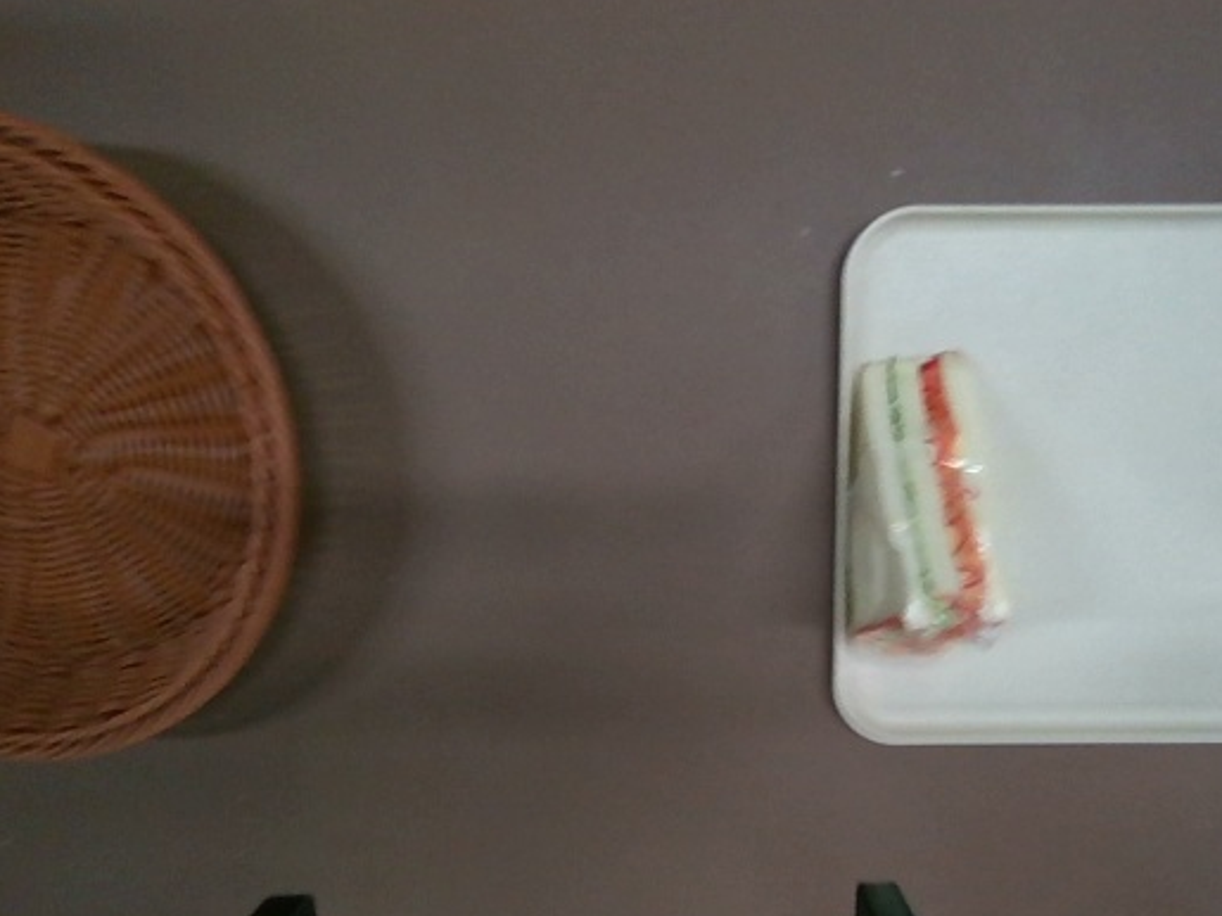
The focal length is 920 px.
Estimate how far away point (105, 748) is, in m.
0.440
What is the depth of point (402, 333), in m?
0.450
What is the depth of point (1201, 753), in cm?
49.1
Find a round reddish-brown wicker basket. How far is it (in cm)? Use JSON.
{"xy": [129, 468], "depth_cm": 45.0}
